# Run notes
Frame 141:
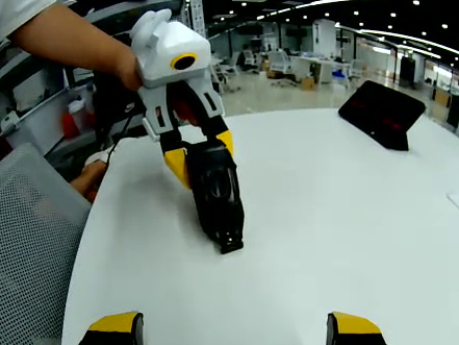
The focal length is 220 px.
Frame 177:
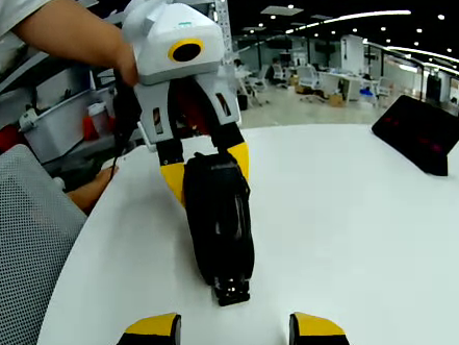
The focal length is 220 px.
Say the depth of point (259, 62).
197.8 in
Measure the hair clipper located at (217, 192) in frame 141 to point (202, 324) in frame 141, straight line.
4.5 in
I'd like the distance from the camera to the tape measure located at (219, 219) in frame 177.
5.6 in
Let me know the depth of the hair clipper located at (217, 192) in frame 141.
7.8 in
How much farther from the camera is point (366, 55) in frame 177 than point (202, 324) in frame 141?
162.7 in
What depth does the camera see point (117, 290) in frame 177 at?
6.1 in
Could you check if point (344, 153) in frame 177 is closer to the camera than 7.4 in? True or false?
false
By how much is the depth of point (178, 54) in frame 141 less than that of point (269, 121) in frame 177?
112.0 in
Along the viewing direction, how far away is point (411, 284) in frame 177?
4.8 in
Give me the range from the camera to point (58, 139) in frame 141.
35.6 in
